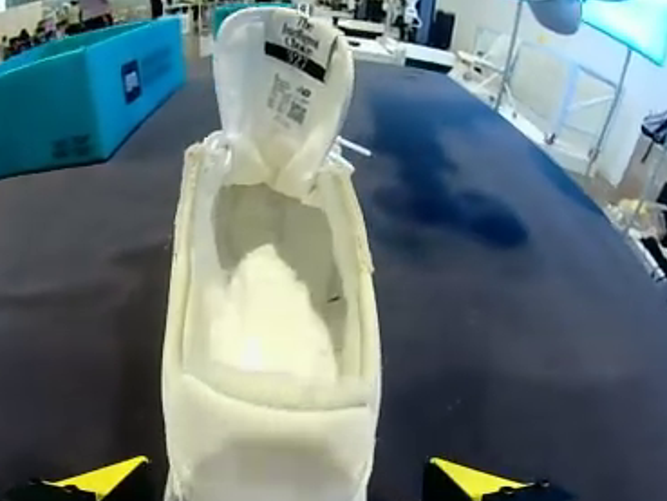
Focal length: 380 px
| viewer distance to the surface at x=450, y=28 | 3.558 metres |
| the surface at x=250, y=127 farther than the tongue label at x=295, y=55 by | 0.028 metres |
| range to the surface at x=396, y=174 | 0.399 metres |
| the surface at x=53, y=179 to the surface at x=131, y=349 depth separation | 0.148 metres |
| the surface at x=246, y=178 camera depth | 0.209 metres |
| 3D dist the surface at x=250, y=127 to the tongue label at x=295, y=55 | 0.046 metres |
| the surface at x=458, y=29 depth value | 3.907 metres |
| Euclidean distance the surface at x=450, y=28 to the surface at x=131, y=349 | 4.454 metres |
